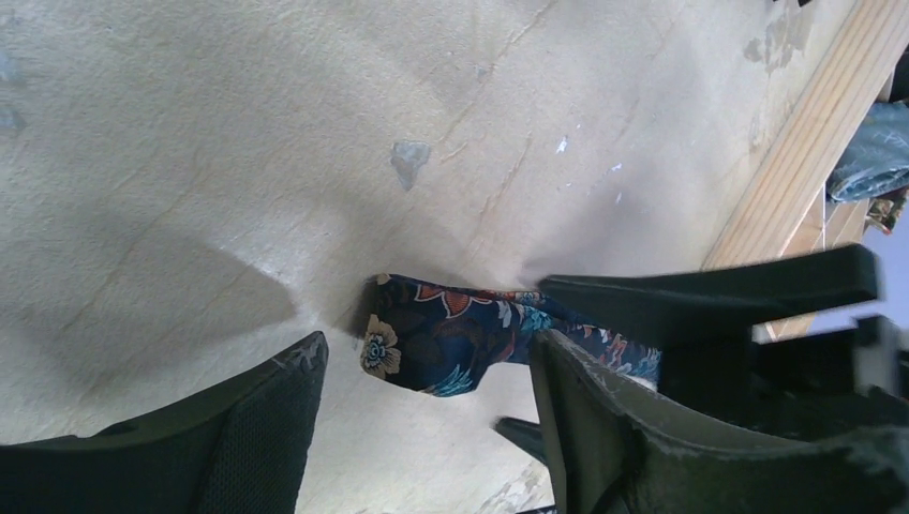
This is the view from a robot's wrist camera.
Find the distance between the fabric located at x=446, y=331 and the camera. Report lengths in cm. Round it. 16 centimetres.
